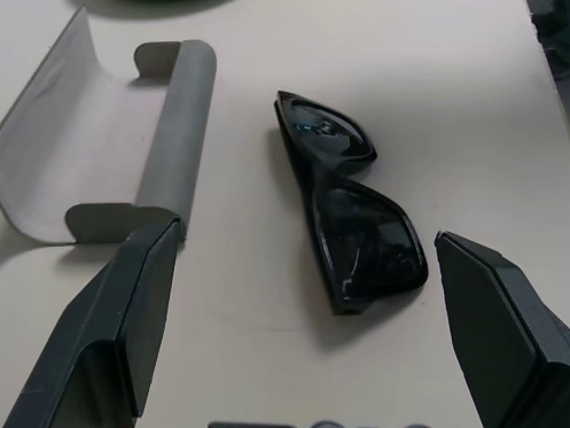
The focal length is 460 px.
1. I wonder if the spot at pixel (x=286, y=138) is further away from the camera than the spot at pixel (x=99, y=296). Return a boolean.
true
2. Nearer to camera: the spot at pixel (x=240, y=188), or the spot at pixel (x=516, y=341)? Tell me briefly.
Should be the spot at pixel (x=516, y=341).
3. Report the depth value at the spot at pixel (x=178, y=75). Tell me briefly.
Somewhere near 278 millimetres.
4. Depth estimate for the spot at pixel (x=72, y=407), please. Tell me briefly.
Somewhere near 71 millimetres.
